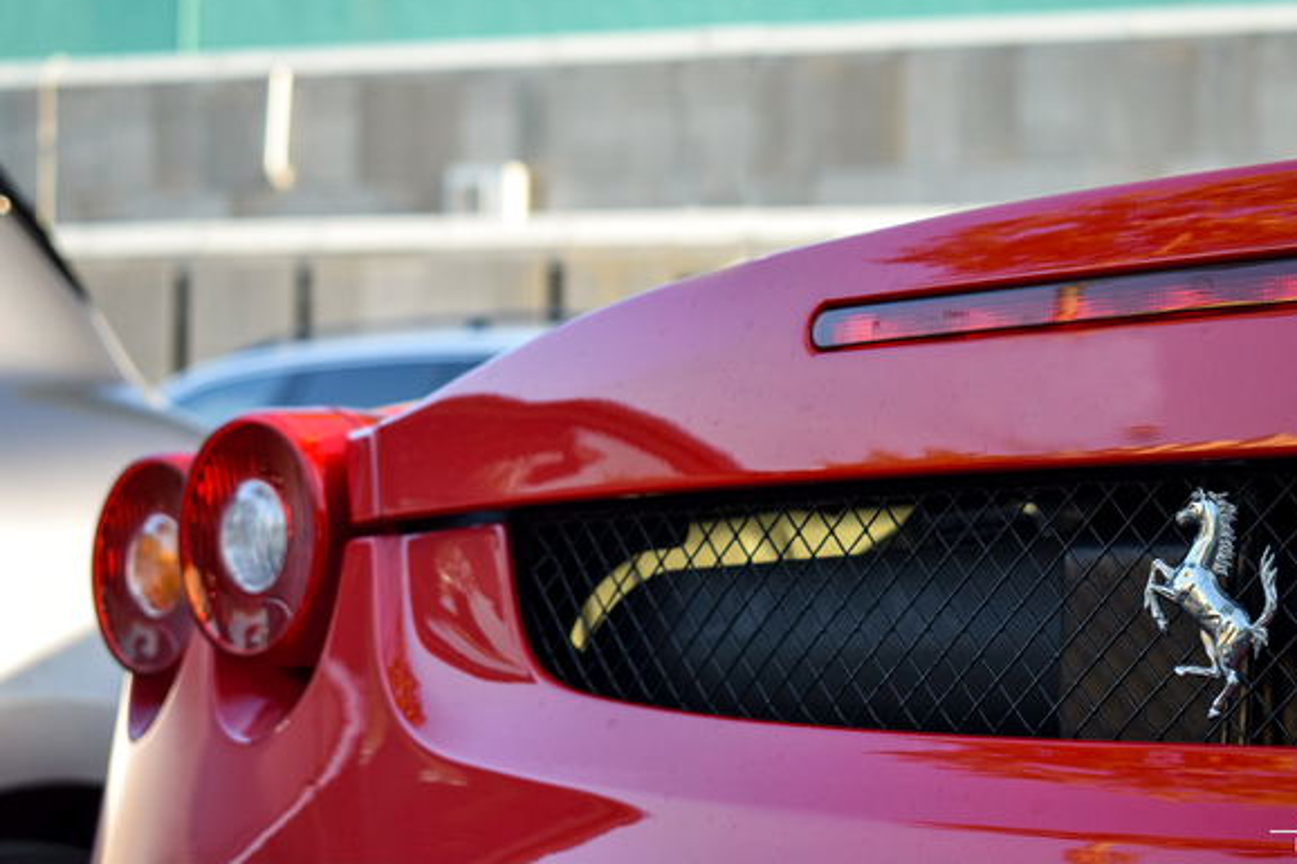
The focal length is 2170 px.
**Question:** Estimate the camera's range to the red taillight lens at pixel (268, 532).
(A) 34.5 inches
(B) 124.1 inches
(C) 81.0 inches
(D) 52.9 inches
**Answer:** (D)

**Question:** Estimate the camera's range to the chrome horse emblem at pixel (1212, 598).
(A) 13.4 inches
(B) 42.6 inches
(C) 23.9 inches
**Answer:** (B)

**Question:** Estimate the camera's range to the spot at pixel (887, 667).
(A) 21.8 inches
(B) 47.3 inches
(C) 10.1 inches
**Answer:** (B)

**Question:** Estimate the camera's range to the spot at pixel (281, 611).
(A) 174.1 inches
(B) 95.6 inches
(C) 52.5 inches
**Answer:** (C)

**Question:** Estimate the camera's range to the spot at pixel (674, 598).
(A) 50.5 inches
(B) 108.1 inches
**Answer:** (A)

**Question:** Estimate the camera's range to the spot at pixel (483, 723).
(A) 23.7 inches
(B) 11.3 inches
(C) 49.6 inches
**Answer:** (C)

